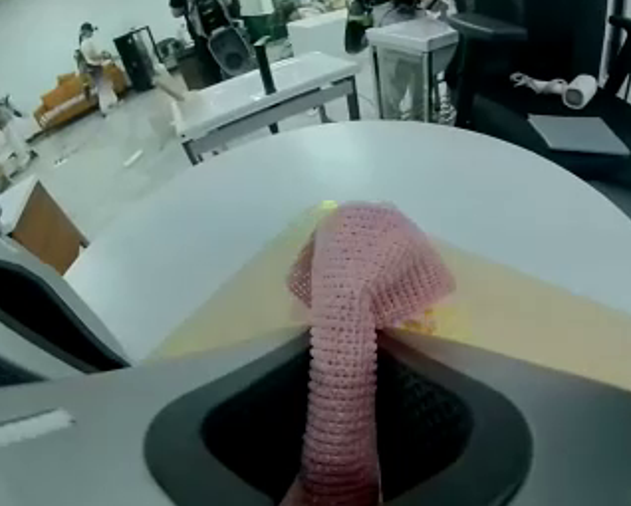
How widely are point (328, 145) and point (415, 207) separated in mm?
132

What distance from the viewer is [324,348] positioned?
3.54 inches

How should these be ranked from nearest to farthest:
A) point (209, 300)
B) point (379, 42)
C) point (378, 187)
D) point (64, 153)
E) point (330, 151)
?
point (209, 300) → point (378, 187) → point (330, 151) → point (379, 42) → point (64, 153)

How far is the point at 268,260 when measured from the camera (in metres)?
0.229

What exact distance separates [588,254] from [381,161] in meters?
0.189

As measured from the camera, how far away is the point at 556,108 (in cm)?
62.3

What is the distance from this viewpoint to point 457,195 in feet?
0.731

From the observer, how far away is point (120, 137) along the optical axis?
3.144 metres

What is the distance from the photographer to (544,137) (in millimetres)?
537

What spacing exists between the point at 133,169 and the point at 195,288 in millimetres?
2975

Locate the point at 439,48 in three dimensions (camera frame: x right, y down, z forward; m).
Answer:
(0.565, -0.910, 1.081)

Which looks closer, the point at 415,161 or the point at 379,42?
the point at 415,161

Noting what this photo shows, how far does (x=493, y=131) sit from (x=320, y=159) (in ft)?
1.903

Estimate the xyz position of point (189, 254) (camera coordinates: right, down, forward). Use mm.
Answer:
(-107, 4, 252)

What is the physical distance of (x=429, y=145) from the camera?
27.0 cm

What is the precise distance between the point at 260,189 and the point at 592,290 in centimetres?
27.8

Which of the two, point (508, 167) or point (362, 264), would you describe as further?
point (508, 167)

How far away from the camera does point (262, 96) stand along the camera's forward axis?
942 mm

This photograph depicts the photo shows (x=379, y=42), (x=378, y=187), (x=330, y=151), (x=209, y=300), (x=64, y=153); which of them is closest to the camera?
(x=209, y=300)

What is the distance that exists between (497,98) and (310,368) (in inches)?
36.91

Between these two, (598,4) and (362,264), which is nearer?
(362,264)

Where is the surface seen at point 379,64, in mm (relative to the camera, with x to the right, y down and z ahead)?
(364, -1068, 1464)

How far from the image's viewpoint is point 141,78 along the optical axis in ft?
13.702
